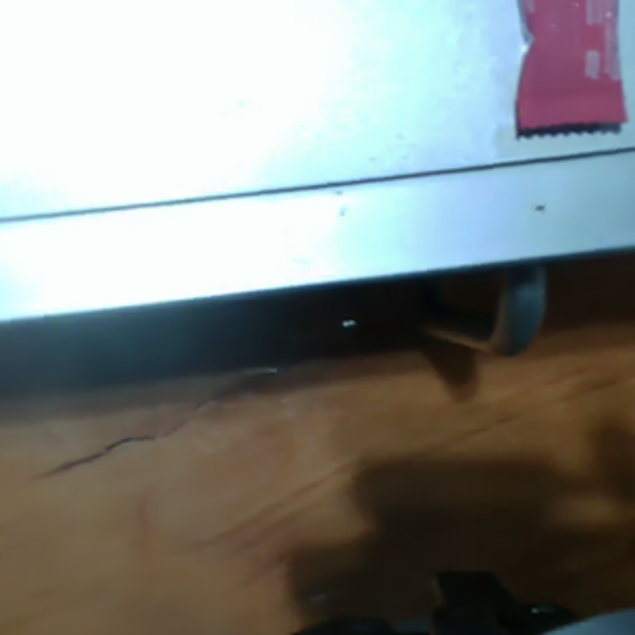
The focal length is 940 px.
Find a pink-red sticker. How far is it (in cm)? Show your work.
Position in the image: (569, 96)
Opposite edges: (523, 65), (619, 65)
Size in pixels = 619 - 523 = 96 px
Physical size ≈ 2.2 cm
Depth = focal length * physical size / size in pixels = 940 * 2.2 / 96 = 21.5 cm
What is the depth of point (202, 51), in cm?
22.1
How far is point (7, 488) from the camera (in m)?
0.492
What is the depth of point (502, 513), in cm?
50.8
